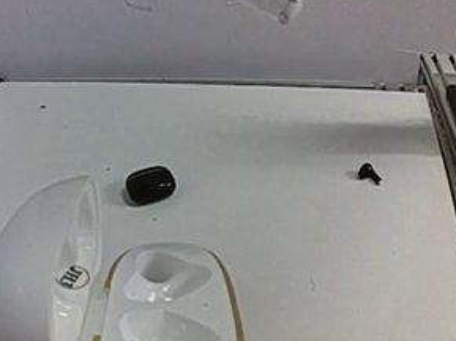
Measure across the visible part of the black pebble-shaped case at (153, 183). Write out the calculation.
Physical size ≈ 6.0 cm
Endpoints: (123, 194), (174, 177)
Size in the image = sqrt((174 - 123)^2 + (194 - 177)^2) = 54 px
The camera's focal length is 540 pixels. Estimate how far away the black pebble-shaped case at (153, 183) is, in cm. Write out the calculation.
Depth = focal length * physical size / size in the image = 540 * 6.0 / 54 = 60.0 cm
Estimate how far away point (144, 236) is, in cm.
54.7
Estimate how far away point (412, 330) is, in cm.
40.0
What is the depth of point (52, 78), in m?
0.939
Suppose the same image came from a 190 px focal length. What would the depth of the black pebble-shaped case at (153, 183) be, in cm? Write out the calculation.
Depth = focal length * physical size / size in the image = 190 * 6.0 / 54 = 21.1 cm
